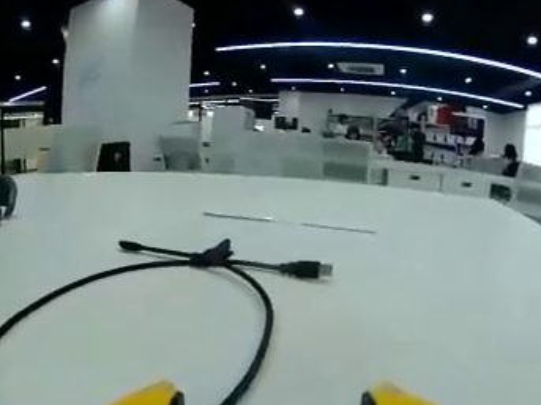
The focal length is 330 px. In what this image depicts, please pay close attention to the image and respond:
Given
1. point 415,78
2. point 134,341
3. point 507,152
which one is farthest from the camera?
point 415,78

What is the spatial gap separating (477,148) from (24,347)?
17.503 feet

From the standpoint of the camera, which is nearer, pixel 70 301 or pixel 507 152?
pixel 70 301

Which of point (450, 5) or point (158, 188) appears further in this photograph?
point (450, 5)

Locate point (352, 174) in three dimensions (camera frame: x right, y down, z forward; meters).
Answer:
(0.587, -0.208, 2.330)

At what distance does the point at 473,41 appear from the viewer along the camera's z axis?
12.851 feet

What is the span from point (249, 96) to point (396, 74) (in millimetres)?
2809

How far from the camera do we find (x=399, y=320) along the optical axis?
0.245 metres

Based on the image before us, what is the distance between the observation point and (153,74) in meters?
2.994

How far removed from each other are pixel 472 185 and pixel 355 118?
385.8 cm

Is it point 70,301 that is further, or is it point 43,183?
point 43,183

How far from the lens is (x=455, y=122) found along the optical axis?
474.6 cm

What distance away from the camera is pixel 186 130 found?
2.780 meters

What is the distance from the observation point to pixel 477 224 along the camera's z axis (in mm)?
592

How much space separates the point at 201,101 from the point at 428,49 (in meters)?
4.086

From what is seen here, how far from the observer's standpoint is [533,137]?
4.824 metres

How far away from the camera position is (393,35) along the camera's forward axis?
4407 millimetres

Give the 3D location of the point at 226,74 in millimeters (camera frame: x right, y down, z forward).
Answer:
(-832, -2456, 5990)

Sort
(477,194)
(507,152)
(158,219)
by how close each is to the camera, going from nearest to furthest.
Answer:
(158,219)
(477,194)
(507,152)

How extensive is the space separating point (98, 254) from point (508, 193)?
9.058ft

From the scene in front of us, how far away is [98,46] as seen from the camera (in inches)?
106.78

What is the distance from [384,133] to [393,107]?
60.6 cm

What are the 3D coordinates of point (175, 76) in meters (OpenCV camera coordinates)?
(-1.017, -1.389, 3.333)
